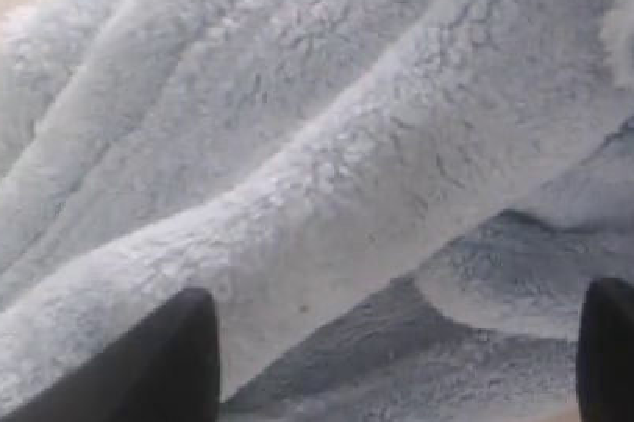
To get the tool pointing straight at the towel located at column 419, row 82, which way do I go and by how much?

For the TCP to aim directly at the towel, the required in-plane correction is 0 cm to the right and 4 cm up.

What's the z-distance of the towel from the camera?

The range from the camera to the towel is 13 cm.

